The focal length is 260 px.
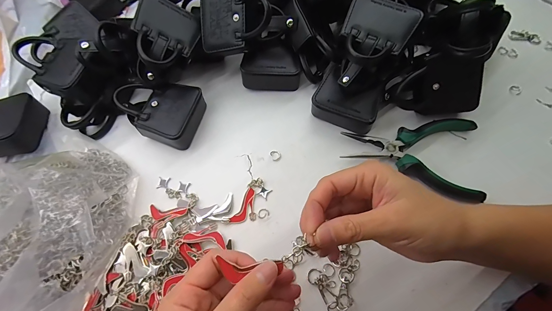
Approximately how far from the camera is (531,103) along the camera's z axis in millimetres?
329

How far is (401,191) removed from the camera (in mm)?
192

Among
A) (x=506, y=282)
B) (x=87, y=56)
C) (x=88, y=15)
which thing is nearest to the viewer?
(x=506, y=282)

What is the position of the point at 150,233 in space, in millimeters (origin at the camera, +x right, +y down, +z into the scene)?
(-139, 86, 291)

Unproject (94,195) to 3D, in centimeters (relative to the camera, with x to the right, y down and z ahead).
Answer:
(-20.5, 4.6, 29.8)

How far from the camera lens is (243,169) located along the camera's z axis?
319mm

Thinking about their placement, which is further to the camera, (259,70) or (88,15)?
(88,15)

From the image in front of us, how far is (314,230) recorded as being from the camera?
181mm

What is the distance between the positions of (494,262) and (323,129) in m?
0.205

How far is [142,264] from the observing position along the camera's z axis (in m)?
0.275

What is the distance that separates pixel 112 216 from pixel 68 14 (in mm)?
300

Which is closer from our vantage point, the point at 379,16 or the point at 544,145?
the point at 379,16

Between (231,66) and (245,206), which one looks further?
(231,66)

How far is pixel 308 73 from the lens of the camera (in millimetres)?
337

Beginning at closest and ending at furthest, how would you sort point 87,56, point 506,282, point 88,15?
point 506,282 < point 87,56 < point 88,15

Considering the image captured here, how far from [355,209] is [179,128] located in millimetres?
213

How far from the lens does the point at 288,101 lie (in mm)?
355

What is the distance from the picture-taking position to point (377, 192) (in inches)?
7.79

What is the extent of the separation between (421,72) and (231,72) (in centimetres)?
24.3

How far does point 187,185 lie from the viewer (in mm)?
314

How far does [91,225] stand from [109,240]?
0.026 m

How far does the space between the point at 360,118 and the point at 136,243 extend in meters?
0.282

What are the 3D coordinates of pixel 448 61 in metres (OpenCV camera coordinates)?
(0.179, -0.098, 0.273)
